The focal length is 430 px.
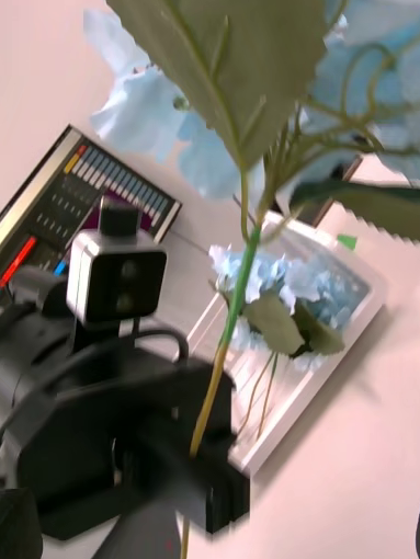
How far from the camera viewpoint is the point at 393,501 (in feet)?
1.312

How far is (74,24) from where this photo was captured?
1.862 m

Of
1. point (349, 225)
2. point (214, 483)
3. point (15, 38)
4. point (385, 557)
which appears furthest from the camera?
point (15, 38)

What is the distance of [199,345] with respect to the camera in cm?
78.3

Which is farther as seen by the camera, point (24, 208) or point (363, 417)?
point (24, 208)

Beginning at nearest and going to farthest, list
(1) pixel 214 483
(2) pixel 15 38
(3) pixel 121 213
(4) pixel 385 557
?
(1) pixel 214 483, (3) pixel 121 213, (4) pixel 385 557, (2) pixel 15 38

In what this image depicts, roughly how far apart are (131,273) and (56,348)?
0.078 metres

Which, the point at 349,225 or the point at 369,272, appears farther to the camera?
the point at 349,225

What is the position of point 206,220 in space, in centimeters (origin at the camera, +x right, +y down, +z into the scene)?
(-1.7, -31.4, 232.4)

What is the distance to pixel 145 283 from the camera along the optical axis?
218 millimetres

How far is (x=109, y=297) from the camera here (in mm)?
209

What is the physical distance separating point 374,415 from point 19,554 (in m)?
0.452

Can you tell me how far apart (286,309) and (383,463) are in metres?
0.203

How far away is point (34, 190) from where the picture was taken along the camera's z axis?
6.292 ft

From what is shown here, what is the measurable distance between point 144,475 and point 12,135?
2.042 meters

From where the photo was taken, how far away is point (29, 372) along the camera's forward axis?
24.1 cm

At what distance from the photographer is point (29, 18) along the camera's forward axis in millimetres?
1818

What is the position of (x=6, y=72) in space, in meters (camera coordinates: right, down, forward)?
(-0.867, -0.880, 1.849)

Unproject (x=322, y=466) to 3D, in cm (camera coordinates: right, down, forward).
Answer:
(13.3, 22.1, 50.0)

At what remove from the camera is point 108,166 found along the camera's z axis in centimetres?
202.4

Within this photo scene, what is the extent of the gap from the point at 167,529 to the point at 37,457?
239.1cm

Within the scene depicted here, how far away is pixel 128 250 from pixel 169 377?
0.064m

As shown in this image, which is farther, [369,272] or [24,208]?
[24,208]
